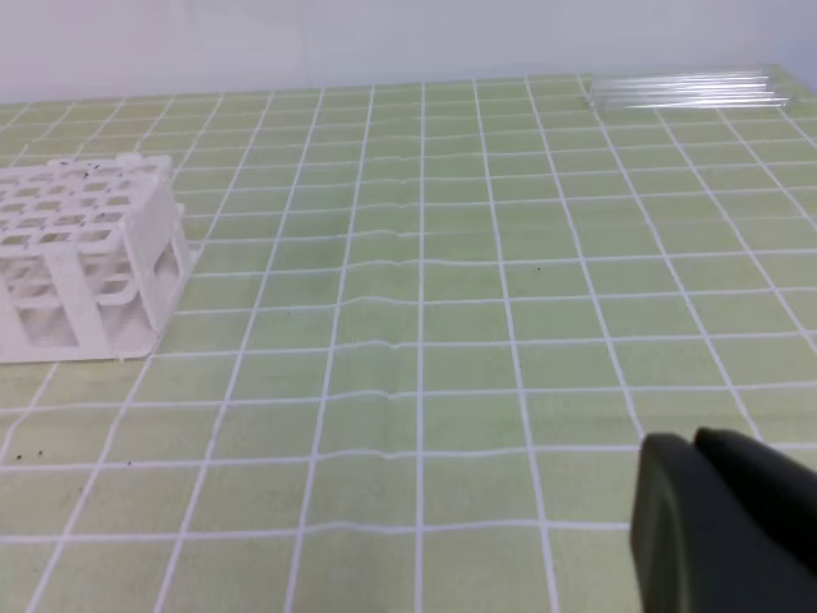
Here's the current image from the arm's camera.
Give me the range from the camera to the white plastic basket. 37.2 cm
